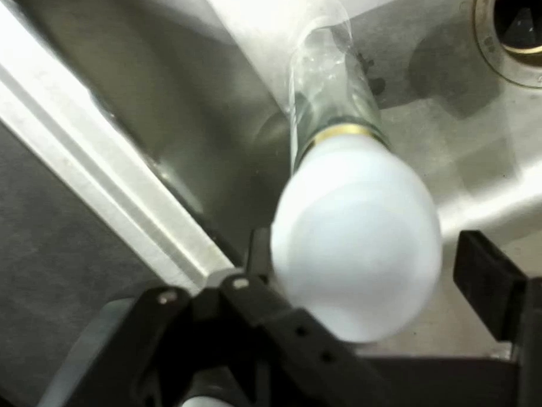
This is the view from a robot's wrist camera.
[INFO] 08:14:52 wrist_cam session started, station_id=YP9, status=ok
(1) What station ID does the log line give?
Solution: YP9
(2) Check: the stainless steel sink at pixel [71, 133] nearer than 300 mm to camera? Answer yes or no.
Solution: Yes.
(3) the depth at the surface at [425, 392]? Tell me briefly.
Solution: It's 83 mm away.
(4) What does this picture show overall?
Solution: A black gripper is near a rounded white object with a clear, glassy section behind it, over a metal sink.
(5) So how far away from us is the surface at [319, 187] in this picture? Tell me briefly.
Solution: It's roughly 119 mm from the lens.
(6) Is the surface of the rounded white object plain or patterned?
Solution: Plain, with no pattern
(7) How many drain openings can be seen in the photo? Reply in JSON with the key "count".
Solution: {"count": 1}
